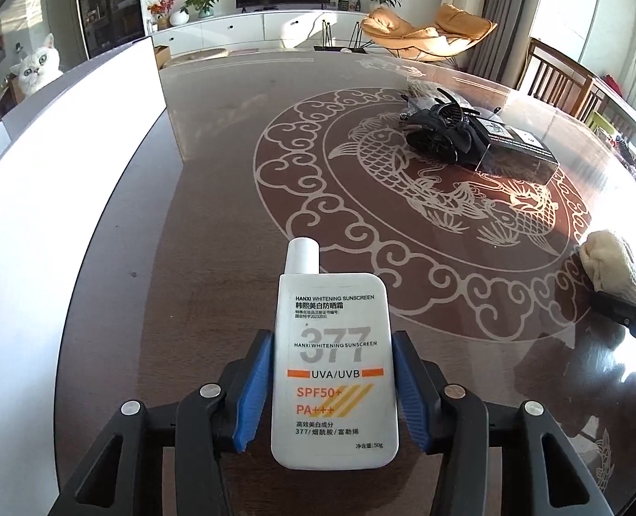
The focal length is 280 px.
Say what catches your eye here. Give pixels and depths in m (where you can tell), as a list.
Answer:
- white container wall [63, 205]
- flat white sunscreen bottle [335, 374]: 0.103 m
- glossy brown worktop [122, 278]: 0.145 m

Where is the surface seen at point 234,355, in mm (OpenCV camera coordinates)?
(-40, 46, 125)

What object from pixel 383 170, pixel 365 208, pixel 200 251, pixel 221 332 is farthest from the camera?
pixel 383 170

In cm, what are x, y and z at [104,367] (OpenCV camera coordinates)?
(-11.9, 5.9, 11.3)

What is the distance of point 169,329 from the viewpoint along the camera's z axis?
0.425 feet

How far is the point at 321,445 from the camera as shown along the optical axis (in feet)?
0.290

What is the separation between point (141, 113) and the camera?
219 millimetres

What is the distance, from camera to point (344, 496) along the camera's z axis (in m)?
0.088

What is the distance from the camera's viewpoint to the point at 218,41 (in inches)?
77.41

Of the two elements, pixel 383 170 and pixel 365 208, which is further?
pixel 383 170

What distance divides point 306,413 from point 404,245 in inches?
4.41

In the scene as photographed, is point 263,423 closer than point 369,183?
Yes

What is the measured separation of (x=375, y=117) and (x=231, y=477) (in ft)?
1.010

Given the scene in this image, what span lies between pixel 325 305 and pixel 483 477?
0.090 meters

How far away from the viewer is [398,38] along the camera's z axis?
50.14 inches

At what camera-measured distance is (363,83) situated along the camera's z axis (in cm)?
31.9

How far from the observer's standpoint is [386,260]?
0.519 feet

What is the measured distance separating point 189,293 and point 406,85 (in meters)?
0.377
